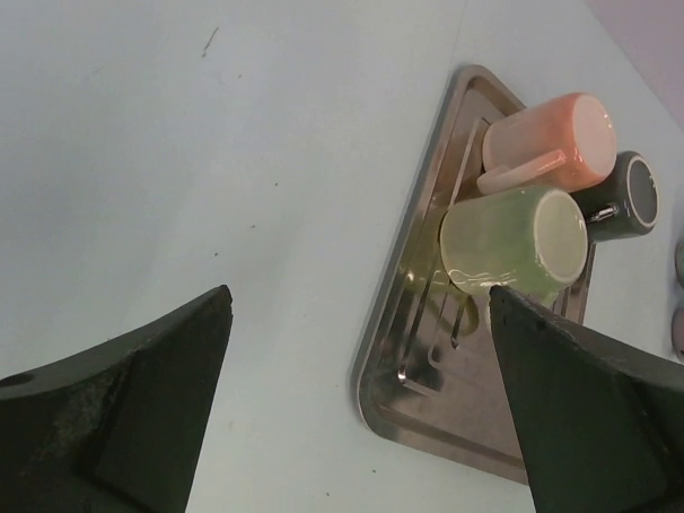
Query: Quick one: in the image, is the tray at (429, 383) down or up from the handle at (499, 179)?
Result: down
Query: Relative to the tray at (429, 383), which way is the mug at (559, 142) in the photo: right or left?
Result: right
Query: Compared with the mug, is the tray at (429, 383) down or up in the picture?
Result: down
Query: If the goal is alignment with the handle, is the correct sideways move for the gripper right or left?
Result: right
